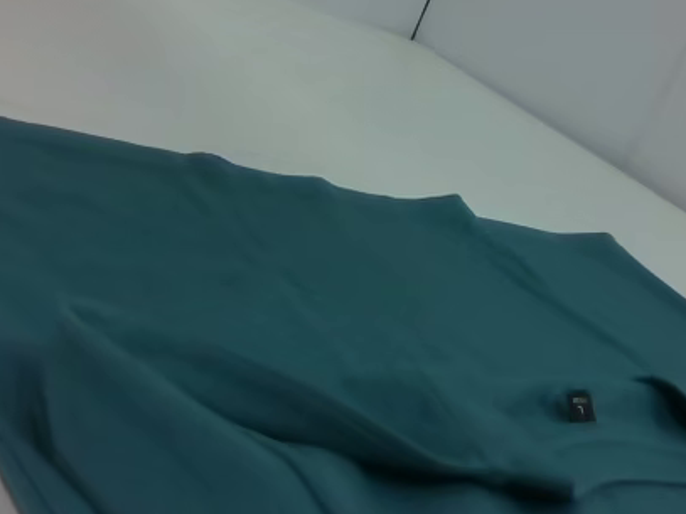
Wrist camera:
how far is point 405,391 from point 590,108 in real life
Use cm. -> 87.6 centimetres
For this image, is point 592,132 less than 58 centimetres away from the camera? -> no
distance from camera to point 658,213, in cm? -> 101.9 centimetres
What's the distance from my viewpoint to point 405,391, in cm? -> 40.0 centimetres
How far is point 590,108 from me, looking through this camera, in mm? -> 1204 millimetres
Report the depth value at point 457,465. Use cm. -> 36.4 centimetres
